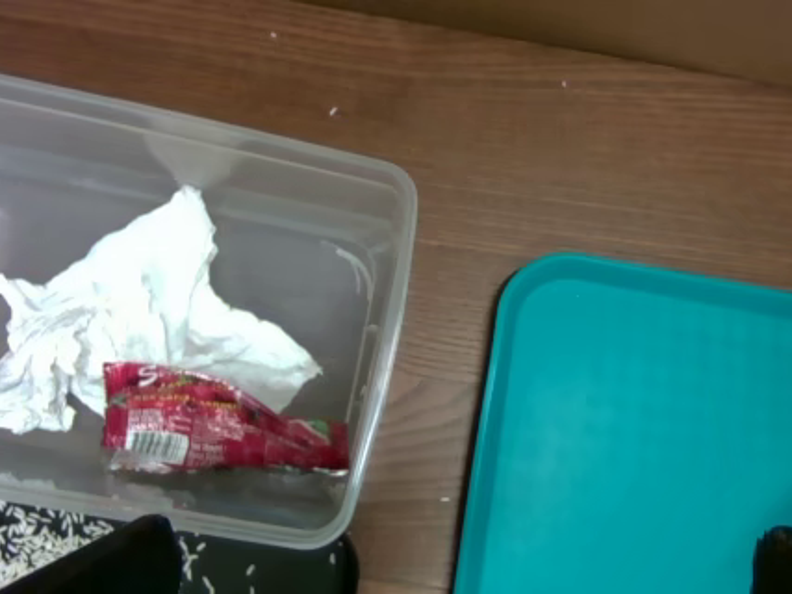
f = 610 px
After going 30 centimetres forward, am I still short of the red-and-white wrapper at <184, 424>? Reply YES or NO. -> NO
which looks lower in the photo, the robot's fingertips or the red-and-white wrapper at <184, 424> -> the robot's fingertips
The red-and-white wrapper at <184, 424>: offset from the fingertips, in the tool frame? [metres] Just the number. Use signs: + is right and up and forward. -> -0.155, -0.115, 0.202
